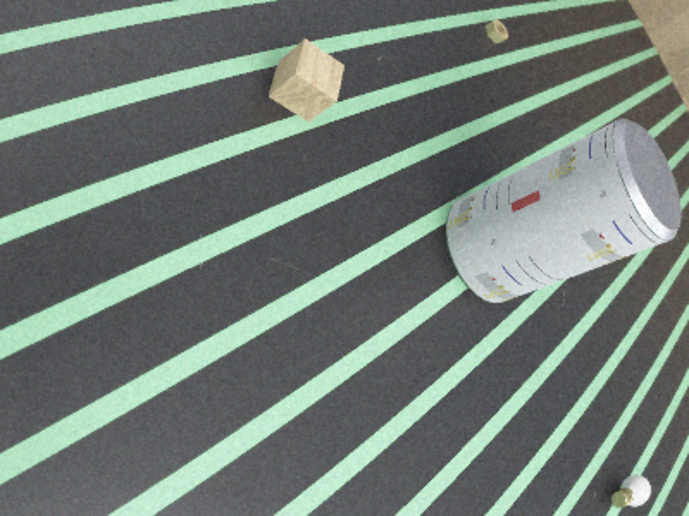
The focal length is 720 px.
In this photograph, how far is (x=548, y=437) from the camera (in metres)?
0.423

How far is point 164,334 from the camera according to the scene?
279mm

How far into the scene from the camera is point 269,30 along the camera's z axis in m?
0.377

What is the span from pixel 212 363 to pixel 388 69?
229 millimetres

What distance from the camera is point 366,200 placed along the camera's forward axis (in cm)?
38.1

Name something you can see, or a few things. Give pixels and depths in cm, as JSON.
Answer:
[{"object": "bulb", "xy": [631, 492], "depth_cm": 44.1}, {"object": "can", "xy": [565, 214], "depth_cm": 35.0}, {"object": "nut", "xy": [496, 31], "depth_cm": 52.9}, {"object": "cube", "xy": [307, 81], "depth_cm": 34.5}]

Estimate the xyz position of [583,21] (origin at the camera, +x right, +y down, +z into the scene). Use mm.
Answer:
(246, -239, 685)

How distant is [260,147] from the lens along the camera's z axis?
345 millimetres

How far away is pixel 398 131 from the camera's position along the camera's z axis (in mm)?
419

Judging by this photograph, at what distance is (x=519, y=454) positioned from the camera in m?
0.399

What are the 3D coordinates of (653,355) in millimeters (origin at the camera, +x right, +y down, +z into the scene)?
(253, 77, 551)

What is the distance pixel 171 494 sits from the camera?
0.848ft
